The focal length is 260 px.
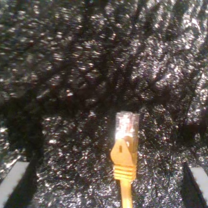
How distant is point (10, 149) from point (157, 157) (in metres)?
0.084

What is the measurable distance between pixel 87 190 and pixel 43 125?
0.047 m

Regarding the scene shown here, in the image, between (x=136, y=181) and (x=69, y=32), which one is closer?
(x=69, y=32)

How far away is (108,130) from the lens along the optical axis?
149 millimetres

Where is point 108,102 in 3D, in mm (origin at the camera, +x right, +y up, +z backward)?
(2, 1, -145)

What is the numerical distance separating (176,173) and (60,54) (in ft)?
0.317

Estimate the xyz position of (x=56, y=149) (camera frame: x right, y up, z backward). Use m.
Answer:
(-0.027, -0.025, -0.150)

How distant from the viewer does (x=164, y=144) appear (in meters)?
0.153

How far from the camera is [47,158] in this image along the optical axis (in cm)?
15.1

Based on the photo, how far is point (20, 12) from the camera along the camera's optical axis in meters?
0.129

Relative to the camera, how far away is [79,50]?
0.447ft

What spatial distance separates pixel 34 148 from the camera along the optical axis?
0.488ft

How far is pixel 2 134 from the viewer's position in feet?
0.475

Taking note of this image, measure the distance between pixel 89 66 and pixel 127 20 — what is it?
3.0cm

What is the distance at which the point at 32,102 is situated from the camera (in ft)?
0.465

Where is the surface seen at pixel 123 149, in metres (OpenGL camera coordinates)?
(0.010, -0.024, -0.140)

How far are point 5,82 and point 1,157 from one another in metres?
0.043

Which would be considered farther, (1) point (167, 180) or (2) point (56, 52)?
(1) point (167, 180)

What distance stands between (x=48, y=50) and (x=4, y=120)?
0.045 m

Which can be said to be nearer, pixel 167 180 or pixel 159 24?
pixel 159 24

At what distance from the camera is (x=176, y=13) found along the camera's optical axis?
0.439ft
